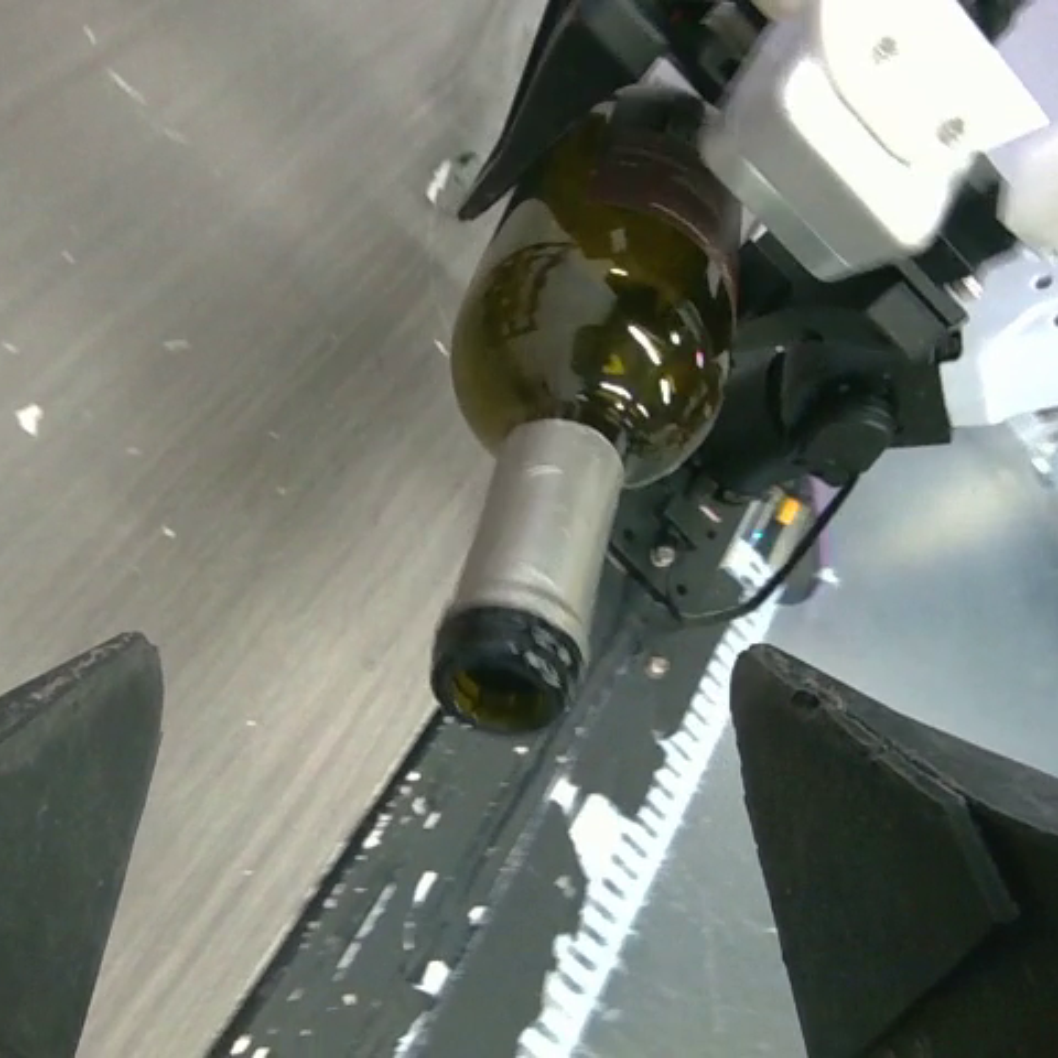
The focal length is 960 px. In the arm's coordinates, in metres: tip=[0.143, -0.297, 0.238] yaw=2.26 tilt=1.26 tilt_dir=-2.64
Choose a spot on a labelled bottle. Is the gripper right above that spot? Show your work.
Labelled bottle: at (598, 309)
Spot straight below the gripper: (123, 769)
Error right in the picture ~ 0.054 m
Error up in the picture ~ 0.092 m
Picture right, in the arm's axes = (cos(yaw), sin(yaw)) = (cos(2.26), sin(2.26)) = (-0.636, 0.772)
Picture up, in the arm's axes = (-sin(yaw), cos(yaw)) = (-0.772, -0.636)
Move = error right * picture right + error up * picture up = 0.054 * (-0.636, 0.772) + 0.092 * (-0.772, -0.636) = (-0.105, -0.017) m
New position = tip + move = (0.143, -0.297) + (-0.105, -0.017) = (0.038, -0.314) m
Length of the move = sqrt((-0.105)**2 + (-0.017)**2) = 0.106 m
Lined up (within 0.02 m)? 0.106 >= 0.02, so no
